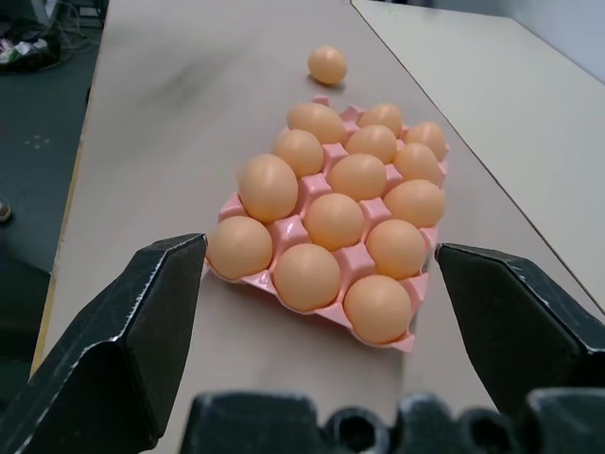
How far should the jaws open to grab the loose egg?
1.9 inches.

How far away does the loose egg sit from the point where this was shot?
16.6 inches.

